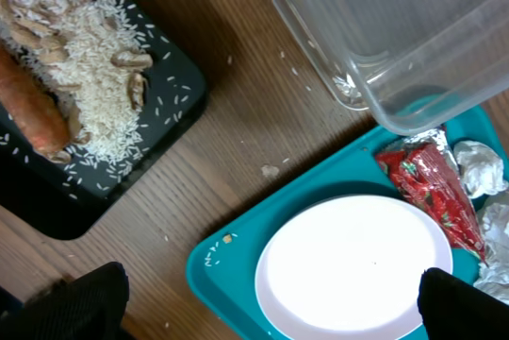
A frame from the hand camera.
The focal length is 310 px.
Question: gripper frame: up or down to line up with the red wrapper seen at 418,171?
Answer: down

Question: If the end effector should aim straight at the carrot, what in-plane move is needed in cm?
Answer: left 17.3, up 2.0

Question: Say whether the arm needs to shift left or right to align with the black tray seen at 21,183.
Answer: left

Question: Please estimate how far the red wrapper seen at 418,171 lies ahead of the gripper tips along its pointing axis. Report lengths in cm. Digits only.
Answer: 14.6

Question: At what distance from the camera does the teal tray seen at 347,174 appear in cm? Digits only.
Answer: 27.0

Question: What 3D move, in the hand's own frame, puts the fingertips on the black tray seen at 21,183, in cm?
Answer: left 21.3, down 5.0, forward 15.3

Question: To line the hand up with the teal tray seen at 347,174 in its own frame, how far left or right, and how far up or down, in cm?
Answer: right 6.4, down 4.9

